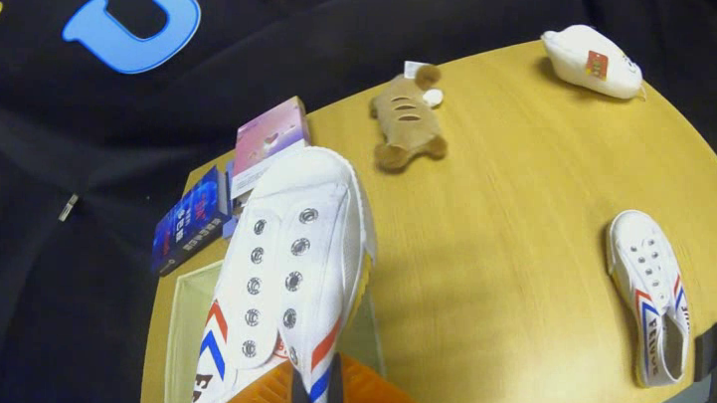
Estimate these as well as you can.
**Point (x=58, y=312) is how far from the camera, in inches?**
23.4 in.

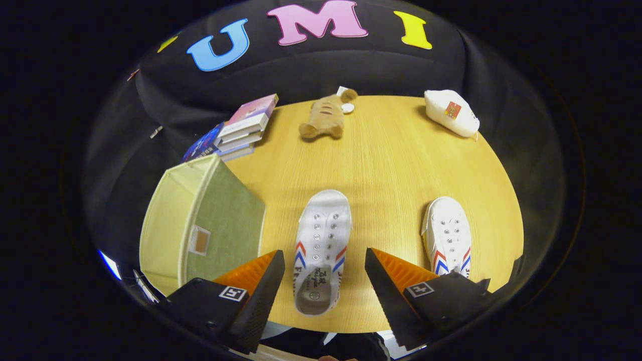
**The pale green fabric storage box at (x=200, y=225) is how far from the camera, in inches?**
6.3 in.

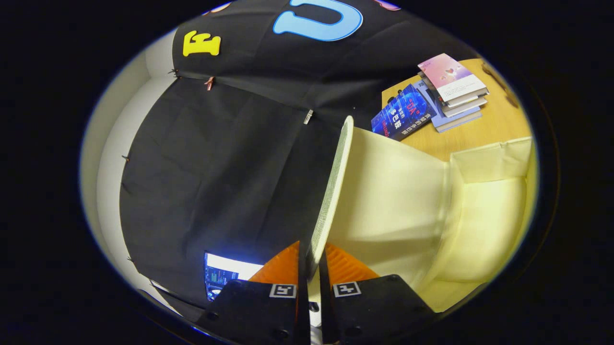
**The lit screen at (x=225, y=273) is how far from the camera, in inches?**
22.3 in.

